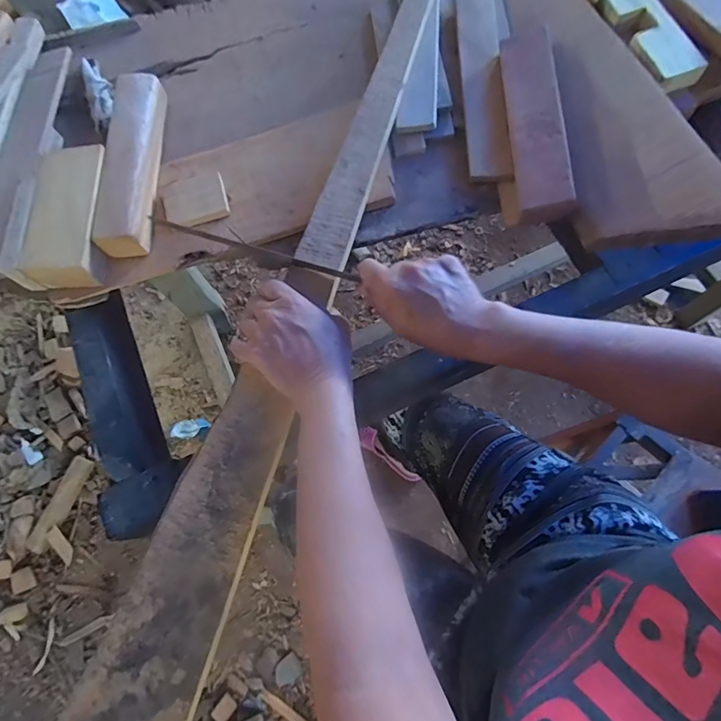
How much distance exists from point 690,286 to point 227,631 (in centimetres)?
137.6

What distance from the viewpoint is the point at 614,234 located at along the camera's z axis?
1.392ft

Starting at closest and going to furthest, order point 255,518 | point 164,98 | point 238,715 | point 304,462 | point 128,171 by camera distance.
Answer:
1. point 304,462
2. point 255,518
3. point 128,171
4. point 164,98
5. point 238,715

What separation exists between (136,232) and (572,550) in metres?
0.54

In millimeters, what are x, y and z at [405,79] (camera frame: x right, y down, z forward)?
(49, -305, 492)

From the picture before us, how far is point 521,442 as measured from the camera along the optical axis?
56.9 centimetres

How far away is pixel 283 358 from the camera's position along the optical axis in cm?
39.5

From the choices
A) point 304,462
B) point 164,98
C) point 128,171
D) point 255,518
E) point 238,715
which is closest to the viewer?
point 304,462

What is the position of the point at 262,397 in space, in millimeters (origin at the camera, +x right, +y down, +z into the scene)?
(-90, 34, 415)

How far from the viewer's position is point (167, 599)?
386mm

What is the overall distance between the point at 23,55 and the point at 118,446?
1.666 feet

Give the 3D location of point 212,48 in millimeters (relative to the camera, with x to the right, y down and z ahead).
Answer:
(-194, -409, 593)

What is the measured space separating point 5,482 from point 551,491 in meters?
1.28

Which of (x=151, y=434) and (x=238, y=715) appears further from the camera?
(x=238, y=715)

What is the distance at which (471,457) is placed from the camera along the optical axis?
1.847 feet

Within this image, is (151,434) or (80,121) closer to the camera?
(151,434)

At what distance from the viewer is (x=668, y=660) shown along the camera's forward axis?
0.743 ft

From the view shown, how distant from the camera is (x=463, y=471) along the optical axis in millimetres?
564

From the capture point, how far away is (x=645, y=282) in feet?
1.54

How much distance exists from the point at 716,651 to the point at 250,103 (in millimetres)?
643

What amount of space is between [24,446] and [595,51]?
4.647ft

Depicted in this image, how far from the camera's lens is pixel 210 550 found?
390mm

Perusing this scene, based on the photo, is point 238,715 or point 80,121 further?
point 238,715
